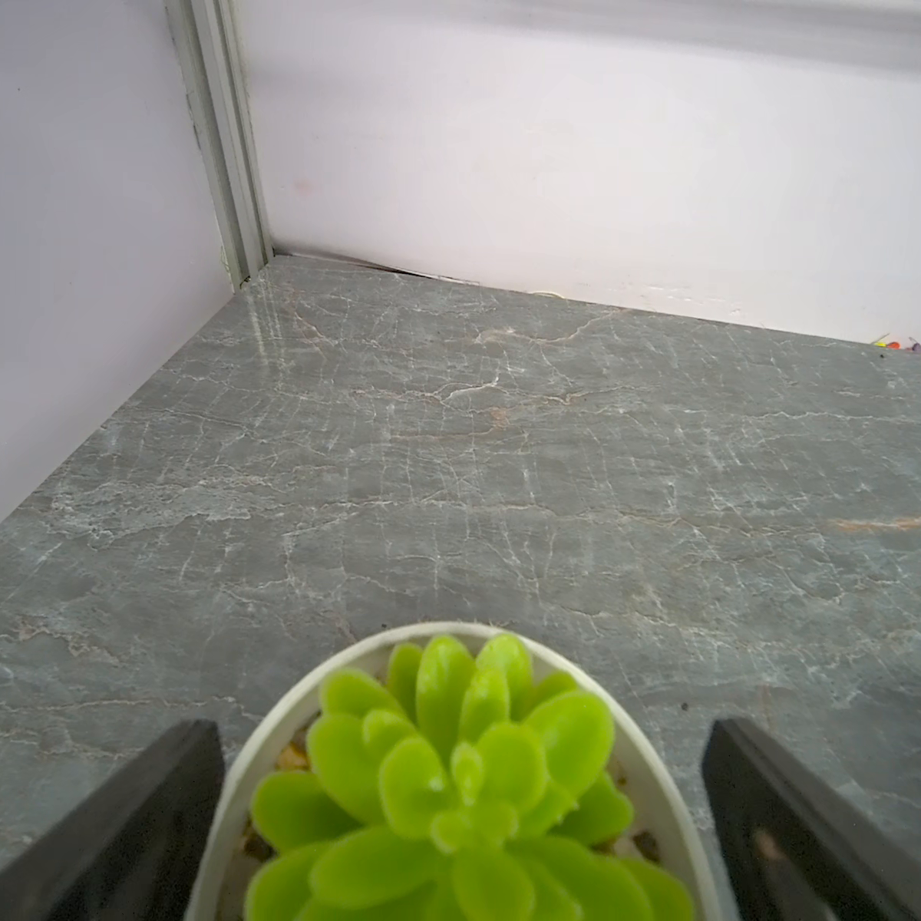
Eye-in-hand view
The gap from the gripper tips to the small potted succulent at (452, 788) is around 23 mm.
